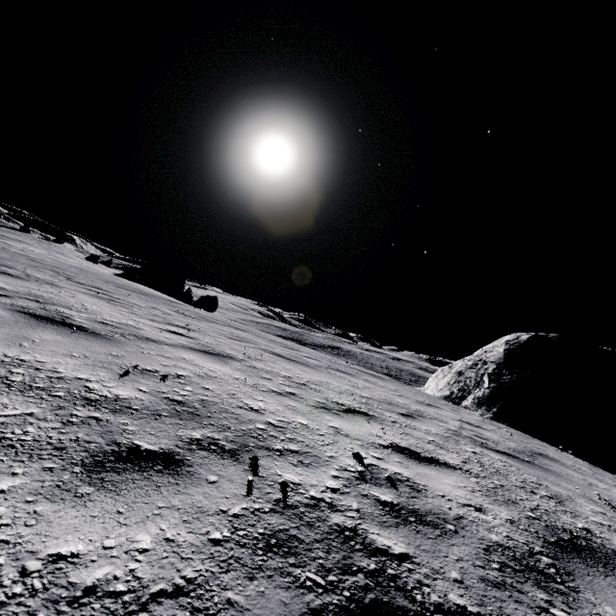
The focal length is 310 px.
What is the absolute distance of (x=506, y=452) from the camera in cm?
438

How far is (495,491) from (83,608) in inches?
113

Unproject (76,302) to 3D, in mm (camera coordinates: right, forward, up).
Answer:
(-3805, 5062, 87)

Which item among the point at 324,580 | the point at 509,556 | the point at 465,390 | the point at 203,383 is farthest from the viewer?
the point at 465,390

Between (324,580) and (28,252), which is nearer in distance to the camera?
(324,580)

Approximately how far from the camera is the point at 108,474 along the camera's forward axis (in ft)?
4.09

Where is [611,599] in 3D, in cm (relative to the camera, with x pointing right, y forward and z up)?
(151, 153, -145)

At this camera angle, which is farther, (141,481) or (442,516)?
(442,516)

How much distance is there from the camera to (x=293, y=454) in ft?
6.42

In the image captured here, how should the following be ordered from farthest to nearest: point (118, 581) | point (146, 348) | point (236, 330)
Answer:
point (236, 330)
point (146, 348)
point (118, 581)

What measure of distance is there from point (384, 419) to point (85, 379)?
3222 millimetres

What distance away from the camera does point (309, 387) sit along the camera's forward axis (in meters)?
4.38

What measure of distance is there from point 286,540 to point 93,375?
183cm

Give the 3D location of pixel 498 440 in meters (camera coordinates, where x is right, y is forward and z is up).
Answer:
(3.24, 5.25, -2.26)

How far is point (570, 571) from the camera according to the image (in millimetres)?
1662

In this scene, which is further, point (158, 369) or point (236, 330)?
point (236, 330)

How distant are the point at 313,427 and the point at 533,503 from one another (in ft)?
6.35

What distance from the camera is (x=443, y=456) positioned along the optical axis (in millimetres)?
3070

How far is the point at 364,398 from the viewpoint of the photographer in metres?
4.94

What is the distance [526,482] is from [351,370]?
6.12m

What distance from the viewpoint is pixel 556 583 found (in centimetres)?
149

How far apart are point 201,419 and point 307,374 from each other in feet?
11.4

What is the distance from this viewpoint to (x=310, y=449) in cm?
213
